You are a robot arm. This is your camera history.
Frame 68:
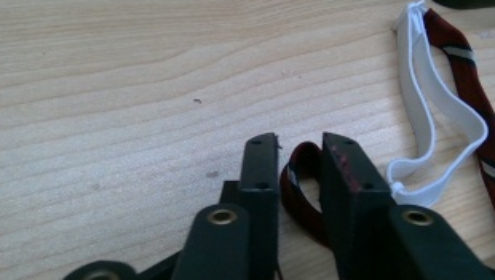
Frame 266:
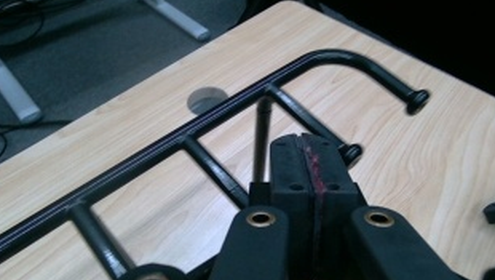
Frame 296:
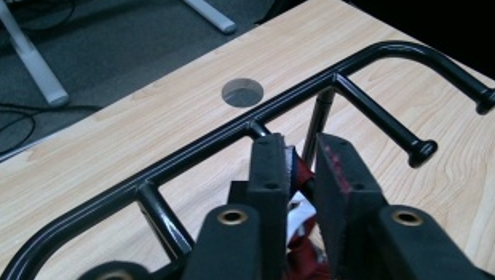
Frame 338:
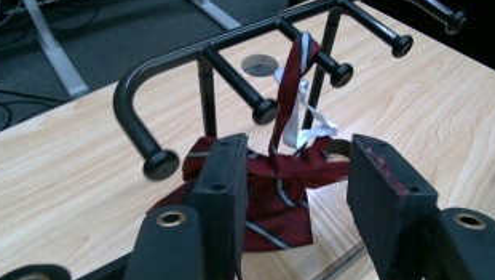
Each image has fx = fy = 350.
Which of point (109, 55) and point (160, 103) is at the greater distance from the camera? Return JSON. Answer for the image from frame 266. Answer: {"estimate": "point (109, 55)"}
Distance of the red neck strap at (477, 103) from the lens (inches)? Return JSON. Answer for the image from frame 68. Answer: {"estimate_in": 5.4}
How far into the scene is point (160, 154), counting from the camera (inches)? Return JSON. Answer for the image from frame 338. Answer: {"estimate_in": 4.8}
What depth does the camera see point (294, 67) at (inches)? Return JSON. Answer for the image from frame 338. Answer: {"estimate_in": 6.8}
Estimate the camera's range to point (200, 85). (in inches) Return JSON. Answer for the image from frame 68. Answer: {"estimate_in": 5.4}
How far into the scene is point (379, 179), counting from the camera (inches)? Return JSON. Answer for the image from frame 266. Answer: {"estimate_in": 13.5}
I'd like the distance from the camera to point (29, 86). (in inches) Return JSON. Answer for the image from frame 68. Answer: {"estimate_in": 5.2}
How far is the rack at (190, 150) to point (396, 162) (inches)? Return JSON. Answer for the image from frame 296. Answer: {"estimate_in": 11.1}
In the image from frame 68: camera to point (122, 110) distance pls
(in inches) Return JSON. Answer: {"estimate_in": 5.1}
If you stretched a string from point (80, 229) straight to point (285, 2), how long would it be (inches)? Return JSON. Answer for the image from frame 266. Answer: {"estimate_in": 20.2}
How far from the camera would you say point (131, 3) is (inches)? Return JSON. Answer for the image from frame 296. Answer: {"estimate_in": 66.4}
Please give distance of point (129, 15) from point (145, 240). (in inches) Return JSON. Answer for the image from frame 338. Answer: {"estimate_in": 73.7}
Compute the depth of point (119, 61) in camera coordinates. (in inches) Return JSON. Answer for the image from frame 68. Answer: {"estimate_in": 5.5}
